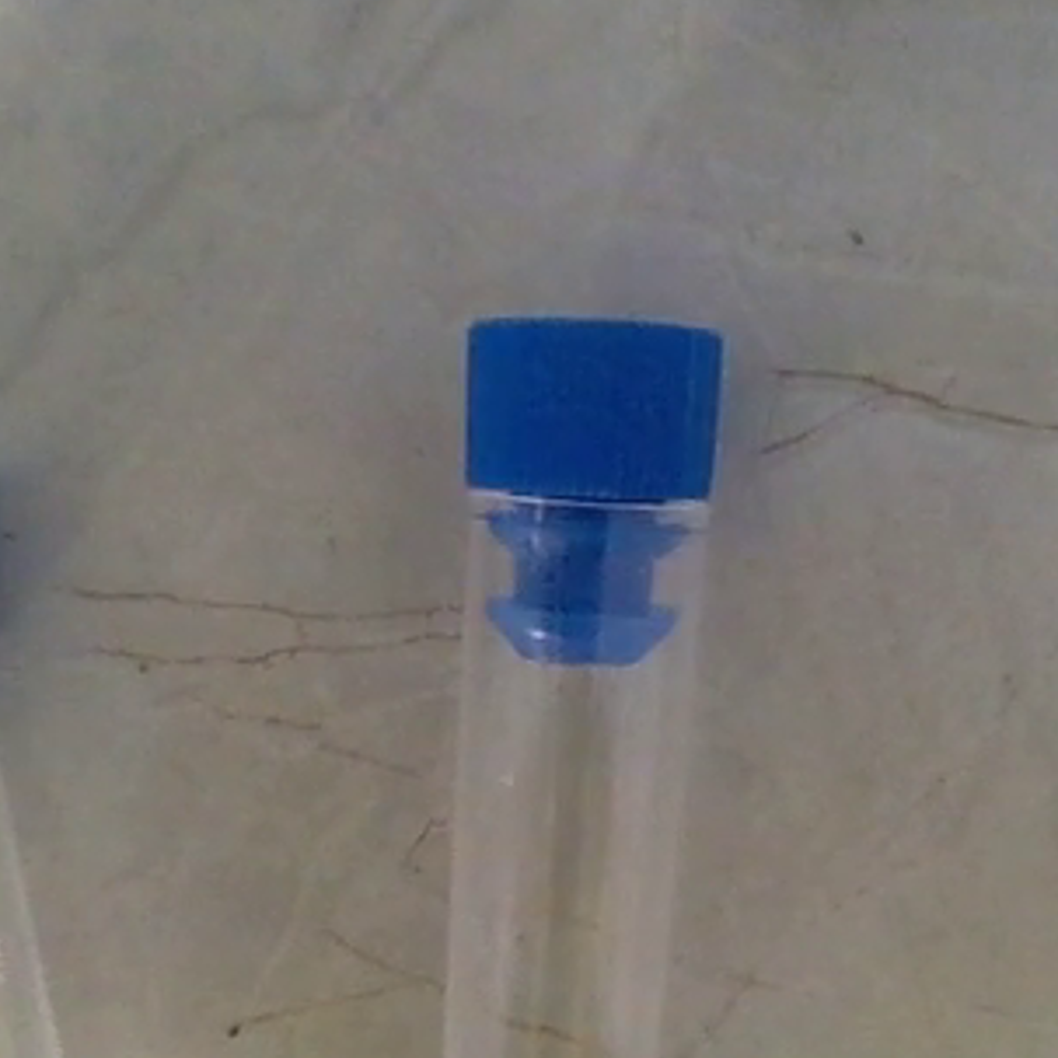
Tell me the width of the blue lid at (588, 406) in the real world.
11 millimetres.
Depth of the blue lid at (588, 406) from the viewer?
82 millimetres.
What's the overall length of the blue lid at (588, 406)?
15 millimetres.
